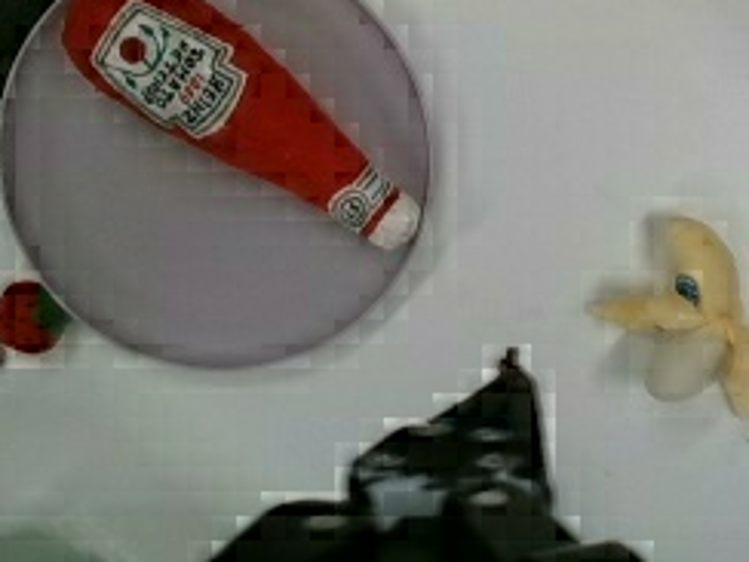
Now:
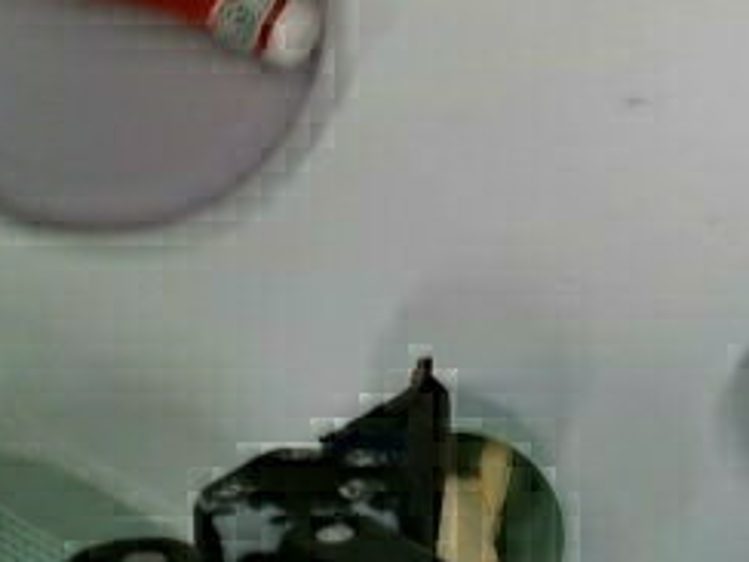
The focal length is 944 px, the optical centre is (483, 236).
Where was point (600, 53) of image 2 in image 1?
out of view
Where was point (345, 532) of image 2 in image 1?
on the gripper
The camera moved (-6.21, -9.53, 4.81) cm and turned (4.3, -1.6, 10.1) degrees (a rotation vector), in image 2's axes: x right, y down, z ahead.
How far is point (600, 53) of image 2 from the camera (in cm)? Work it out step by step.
In image 1: out of view, so can't triangulate
Depth by eye ≈ 50.8 cm
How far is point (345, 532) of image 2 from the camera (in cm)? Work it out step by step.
In image 1: it moves with the camera, so can't triangulate
Depth by eye ≈ 10.2 cm
